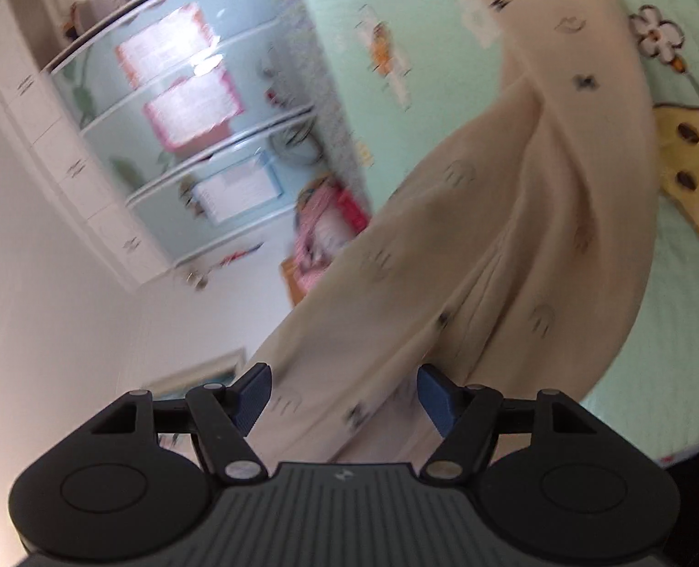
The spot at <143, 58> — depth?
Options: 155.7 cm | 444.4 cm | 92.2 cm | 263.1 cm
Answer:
155.7 cm
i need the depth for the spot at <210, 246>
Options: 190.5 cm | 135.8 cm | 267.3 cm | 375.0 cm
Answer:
267.3 cm
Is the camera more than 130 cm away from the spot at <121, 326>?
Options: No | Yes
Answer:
Yes
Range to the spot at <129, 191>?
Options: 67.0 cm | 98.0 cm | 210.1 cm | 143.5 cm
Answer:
210.1 cm
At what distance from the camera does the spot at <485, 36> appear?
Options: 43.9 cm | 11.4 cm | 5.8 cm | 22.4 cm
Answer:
22.4 cm
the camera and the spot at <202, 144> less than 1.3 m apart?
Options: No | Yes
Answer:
No
